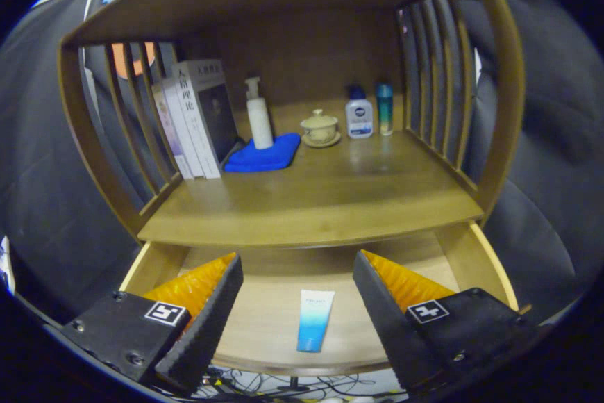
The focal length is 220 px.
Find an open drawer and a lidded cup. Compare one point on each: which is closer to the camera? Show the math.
Open drawer: pixel (478, 256), depth ≈ 19.8 cm
Lidded cup: pixel (320, 128), depth ≈ 45.6 cm
Compare the depths: 19.8 < 45.6
Answer: open drawer
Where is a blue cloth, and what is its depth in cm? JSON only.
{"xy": [264, 155], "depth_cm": 44.8}
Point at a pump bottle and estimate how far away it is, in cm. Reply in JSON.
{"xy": [258, 115], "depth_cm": 48.4}
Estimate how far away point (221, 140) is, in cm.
45.4
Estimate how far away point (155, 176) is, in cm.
36.4
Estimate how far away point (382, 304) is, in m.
0.083
